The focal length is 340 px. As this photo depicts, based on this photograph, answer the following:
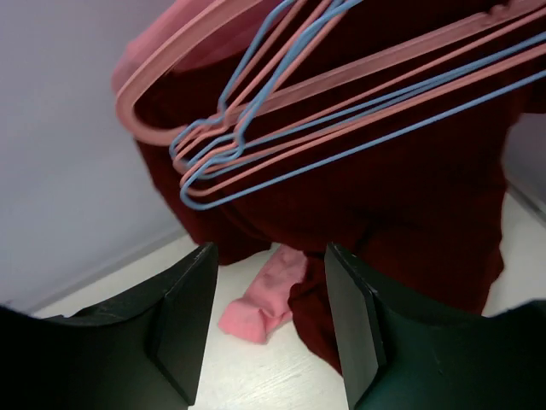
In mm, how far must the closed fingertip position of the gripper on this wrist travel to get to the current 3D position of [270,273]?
373

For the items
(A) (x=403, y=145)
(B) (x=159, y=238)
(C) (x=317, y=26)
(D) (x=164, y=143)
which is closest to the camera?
(C) (x=317, y=26)

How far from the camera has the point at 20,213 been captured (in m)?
0.511

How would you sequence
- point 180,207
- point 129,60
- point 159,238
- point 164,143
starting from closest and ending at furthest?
point 129,60 → point 164,143 → point 180,207 → point 159,238

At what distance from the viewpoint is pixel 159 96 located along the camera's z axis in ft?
1.020

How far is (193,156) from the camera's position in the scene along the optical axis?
326mm

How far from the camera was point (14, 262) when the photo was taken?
0.579 metres

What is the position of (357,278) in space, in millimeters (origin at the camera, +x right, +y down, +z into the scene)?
(26, 22, 98)

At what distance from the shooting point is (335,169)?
0.404 m

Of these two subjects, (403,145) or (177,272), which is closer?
(177,272)

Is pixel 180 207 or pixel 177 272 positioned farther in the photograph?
pixel 180 207

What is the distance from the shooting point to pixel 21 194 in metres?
0.488

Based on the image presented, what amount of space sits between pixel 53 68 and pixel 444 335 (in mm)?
467

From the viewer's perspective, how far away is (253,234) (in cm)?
47.7

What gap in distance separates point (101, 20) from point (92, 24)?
0.43 inches

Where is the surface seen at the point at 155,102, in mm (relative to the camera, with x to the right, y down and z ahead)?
(-108, -95, 316)

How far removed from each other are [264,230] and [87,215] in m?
0.323

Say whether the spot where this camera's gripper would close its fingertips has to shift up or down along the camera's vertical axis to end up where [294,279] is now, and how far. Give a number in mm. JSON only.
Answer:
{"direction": "down", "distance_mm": 88}

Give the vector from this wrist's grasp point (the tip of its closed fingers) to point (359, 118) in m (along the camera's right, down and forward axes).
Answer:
(0.079, -0.096, 0.148)

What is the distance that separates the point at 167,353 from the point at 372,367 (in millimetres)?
49

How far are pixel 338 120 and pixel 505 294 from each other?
30.1cm

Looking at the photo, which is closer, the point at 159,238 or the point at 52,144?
the point at 52,144

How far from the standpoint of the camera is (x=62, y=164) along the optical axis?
475 millimetres

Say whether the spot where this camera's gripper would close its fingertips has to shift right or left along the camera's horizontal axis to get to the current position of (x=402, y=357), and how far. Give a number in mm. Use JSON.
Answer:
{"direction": "right", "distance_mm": 24}

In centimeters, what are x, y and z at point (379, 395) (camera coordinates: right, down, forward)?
(2.5, 4.3, 7.5)

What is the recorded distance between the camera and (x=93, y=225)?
0.577 m

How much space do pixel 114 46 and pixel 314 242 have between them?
1.101 feet
